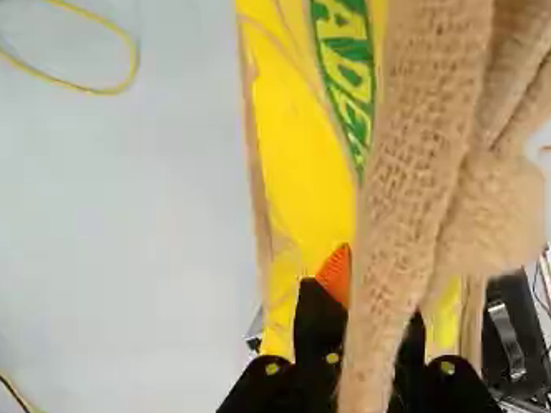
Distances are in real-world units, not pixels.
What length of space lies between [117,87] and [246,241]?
1.870 feet

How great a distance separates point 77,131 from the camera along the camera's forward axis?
128.3cm

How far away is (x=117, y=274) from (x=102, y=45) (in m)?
0.708

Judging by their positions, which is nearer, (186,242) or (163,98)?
(163,98)

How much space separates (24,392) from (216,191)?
1.129 m

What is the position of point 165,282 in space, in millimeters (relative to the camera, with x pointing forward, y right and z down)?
(1411, -349, 250)

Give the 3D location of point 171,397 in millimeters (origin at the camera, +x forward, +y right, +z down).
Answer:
(1575, -366, 701)

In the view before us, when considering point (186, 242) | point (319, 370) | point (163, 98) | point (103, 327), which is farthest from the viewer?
point (103, 327)

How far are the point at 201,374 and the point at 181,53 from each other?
1.081 m

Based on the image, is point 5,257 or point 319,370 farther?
point 5,257

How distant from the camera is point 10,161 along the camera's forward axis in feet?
4.467

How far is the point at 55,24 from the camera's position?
3.873 ft

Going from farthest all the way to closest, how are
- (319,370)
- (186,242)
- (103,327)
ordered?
(103,327) > (186,242) > (319,370)

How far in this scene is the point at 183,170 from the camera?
49.63 inches

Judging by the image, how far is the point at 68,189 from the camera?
135.8cm

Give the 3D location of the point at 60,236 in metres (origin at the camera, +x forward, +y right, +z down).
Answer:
(1.421, -0.664, 0.093)

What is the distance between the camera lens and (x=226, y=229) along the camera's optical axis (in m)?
1.301

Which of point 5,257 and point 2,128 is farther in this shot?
point 5,257

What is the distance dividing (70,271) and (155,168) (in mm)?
483

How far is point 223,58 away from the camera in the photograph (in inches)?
44.12

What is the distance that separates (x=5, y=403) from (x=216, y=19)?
5.354ft

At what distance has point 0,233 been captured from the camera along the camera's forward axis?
1.458 m

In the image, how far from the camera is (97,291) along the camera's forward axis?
147.0 cm
